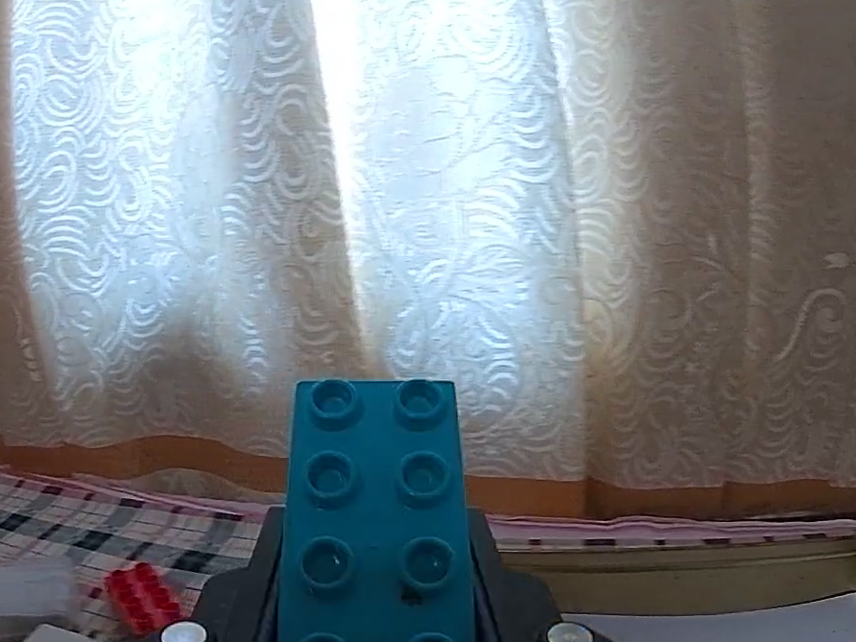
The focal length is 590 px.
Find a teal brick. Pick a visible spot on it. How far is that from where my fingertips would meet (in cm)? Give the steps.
Where the fingertips would meet: pixel (375, 535), depth ≈ 12.9 cm
Teal brick: pixel (378, 545), depth ≈ 9.3 cm
Forward = object depth - fingertip depth = 9.3 - 12.9 = -3.6 cm
Right of the fingertips ≈ 0.0 cm
Down from the fingertips ≈ -0.8 cm
Straight-line distance = sqrt(forward^2 + right^2 + down^2) = sqrt((-3.6)^2 + 0.0^2 + (-0.8)^2) = 3.7 cm
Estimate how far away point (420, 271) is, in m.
0.357
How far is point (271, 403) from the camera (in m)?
0.407
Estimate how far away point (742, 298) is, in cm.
31.7
